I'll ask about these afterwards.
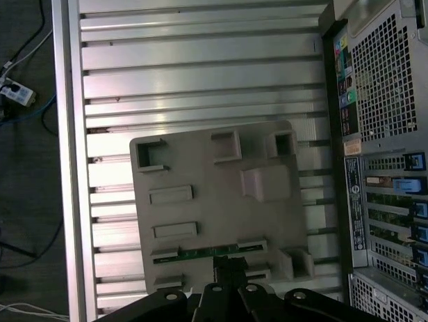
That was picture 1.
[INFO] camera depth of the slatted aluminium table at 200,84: 37.6 centimeters
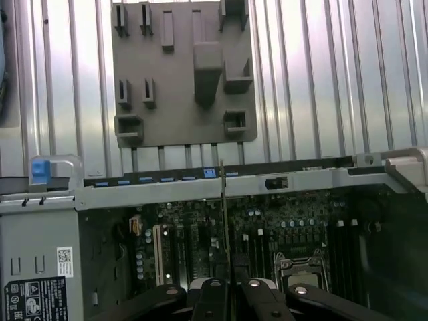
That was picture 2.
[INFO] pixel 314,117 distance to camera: 40.8 centimeters
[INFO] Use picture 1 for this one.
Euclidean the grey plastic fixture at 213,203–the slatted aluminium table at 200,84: 16.0 centimeters
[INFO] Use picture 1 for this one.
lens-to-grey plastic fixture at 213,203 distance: 35.9 centimeters
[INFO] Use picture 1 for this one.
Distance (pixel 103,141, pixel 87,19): 17.0 centimeters
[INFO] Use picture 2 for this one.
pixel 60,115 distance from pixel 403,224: 47.3 centimeters
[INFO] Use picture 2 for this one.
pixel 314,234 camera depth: 38.0 centimeters
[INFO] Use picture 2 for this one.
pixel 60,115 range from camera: 39.0 centimeters
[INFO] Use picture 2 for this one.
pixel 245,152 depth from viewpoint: 40.0 centimeters
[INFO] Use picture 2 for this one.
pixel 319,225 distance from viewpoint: 38.3 centimeters
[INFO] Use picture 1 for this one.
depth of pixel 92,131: 37.1 centimeters
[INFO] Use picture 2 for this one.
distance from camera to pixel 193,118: 39.4 centimeters
